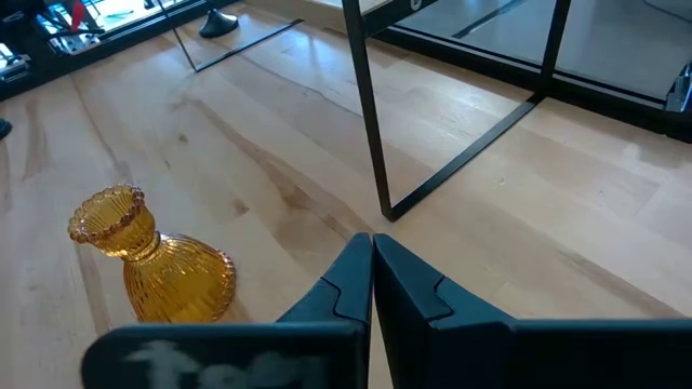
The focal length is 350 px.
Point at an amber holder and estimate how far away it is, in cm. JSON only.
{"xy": [154, 268], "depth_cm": 20.9}
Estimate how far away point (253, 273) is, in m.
0.250
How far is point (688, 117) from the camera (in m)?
0.248
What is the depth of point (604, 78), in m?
0.308
